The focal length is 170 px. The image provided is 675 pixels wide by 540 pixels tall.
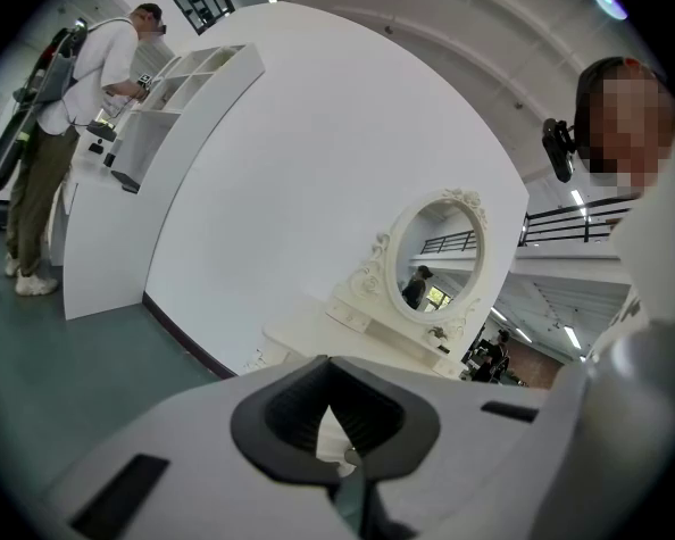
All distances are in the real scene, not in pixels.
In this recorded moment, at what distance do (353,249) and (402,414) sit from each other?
2.420ft

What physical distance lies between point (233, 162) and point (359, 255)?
84.4 centimetres

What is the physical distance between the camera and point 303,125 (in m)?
0.735

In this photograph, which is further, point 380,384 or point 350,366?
point 350,366

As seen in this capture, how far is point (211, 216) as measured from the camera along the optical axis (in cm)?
76.3

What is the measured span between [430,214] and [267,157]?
2.819 ft

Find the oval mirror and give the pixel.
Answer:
[439,256]

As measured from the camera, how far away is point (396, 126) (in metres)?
0.729

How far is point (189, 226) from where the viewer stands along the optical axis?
76.6cm

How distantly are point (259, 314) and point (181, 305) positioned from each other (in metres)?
0.551

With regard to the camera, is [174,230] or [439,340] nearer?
[439,340]

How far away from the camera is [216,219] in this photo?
2.508ft

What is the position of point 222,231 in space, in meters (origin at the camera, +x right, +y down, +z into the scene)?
(-0.595, -0.203, 0.768)

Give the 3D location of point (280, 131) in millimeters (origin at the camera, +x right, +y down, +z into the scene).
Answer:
(-297, -745, 737)

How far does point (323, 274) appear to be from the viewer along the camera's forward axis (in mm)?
779

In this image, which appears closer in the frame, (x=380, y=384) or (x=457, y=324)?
(x=380, y=384)

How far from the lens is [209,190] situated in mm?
755

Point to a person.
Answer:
(81, 101)

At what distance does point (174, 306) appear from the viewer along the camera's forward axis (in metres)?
0.791
